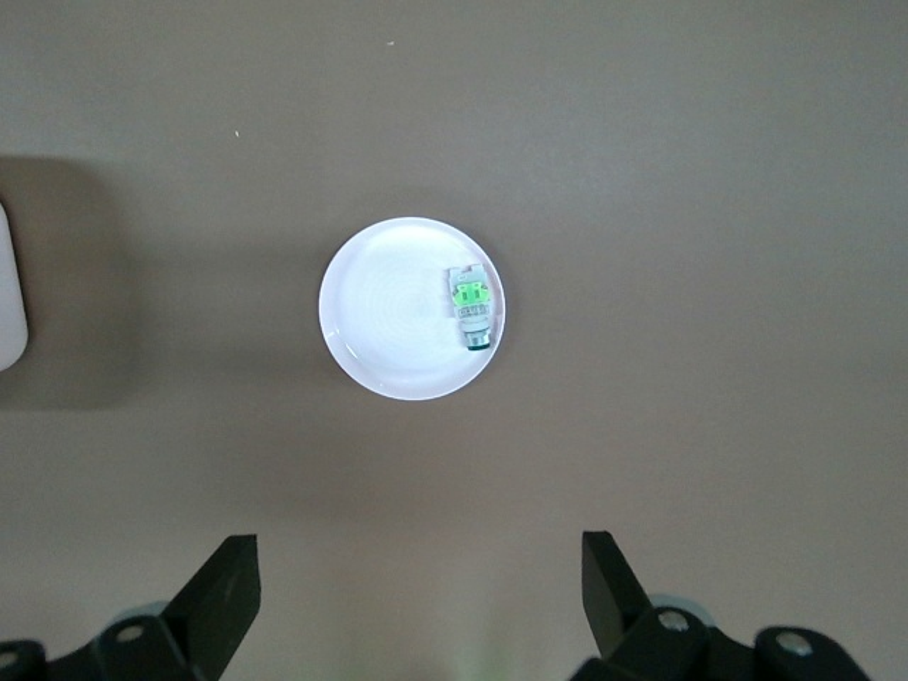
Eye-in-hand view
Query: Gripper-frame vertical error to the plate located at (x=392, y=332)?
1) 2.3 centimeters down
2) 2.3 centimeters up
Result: 2) 2.3 centimeters up
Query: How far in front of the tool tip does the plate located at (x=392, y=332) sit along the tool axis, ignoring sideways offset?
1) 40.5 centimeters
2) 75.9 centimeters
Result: 1) 40.5 centimeters
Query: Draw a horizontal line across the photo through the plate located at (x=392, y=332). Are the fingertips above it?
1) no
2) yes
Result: 1) no
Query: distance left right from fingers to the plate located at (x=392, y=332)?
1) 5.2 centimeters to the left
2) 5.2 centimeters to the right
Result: 1) 5.2 centimeters to the left
